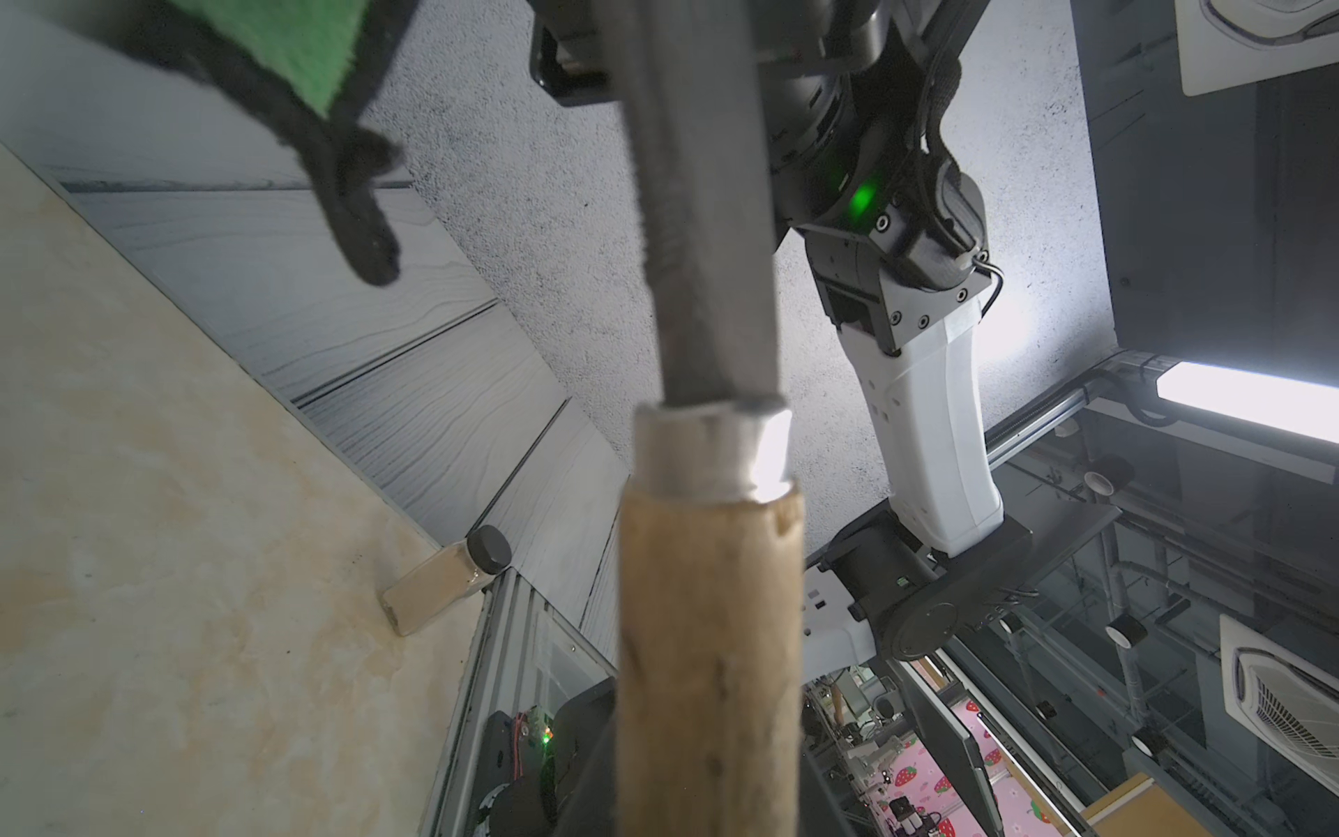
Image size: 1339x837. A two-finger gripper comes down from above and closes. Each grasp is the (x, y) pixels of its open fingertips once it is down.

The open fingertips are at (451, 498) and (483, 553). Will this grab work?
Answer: No

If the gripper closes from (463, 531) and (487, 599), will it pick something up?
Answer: Yes

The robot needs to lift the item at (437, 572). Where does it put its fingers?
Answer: [[446, 519], [497, 607]]

